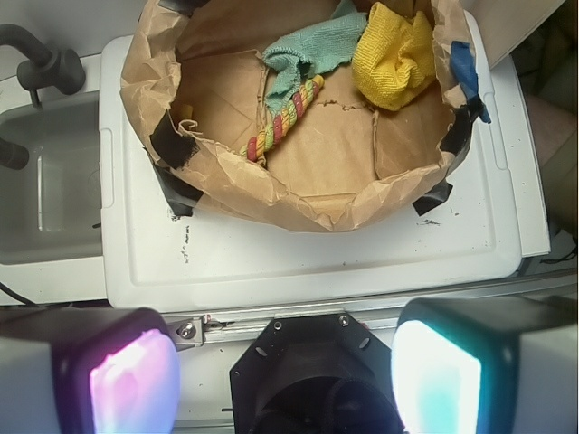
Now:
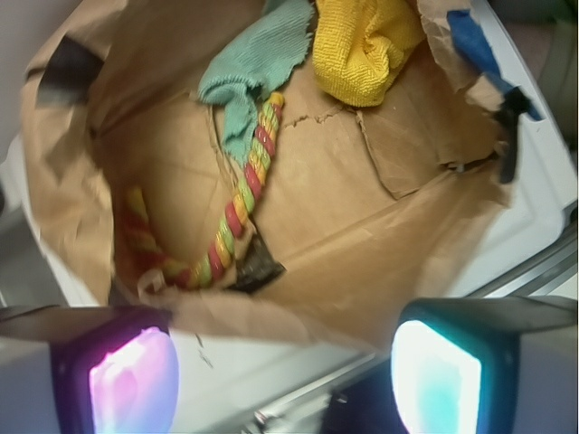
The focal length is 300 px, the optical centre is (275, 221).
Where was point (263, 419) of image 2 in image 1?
[208, 321]
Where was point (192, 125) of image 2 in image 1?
[249, 77]
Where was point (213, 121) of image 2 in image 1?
[266, 80]
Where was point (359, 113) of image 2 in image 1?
[376, 112]
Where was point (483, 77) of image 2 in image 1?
[458, 85]
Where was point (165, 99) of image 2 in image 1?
[237, 52]
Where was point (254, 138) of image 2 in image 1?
[290, 100]
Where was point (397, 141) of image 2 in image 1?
[398, 144]
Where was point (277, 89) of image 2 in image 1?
[321, 74]
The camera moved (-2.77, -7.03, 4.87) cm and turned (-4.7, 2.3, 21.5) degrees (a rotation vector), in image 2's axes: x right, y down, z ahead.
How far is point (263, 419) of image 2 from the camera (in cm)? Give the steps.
In image 1: (208, 321)
Lens distortion: too large to triangulate
Estimated depth ≈ 23.6 cm
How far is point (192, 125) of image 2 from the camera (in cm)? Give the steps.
In image 1: (249, 77)
Lens distortion: small
Corrected for the turn = (249, 77) rotated by (4.7, -2.3, -21.5) degrees = (177, 68)
Disparity in y = 68 − 125 = -57 px
Pixels from centre = 68 − 221 = -153 px
Depth = (focal length × move down − pixels from centre × move ahead) / disparity = (300 × (-7.03) − (-153) × 4.87) / (-57) = (-2109 − (-745.11)) / (-57) = -1363.89 / (-57) = 23.9 cm
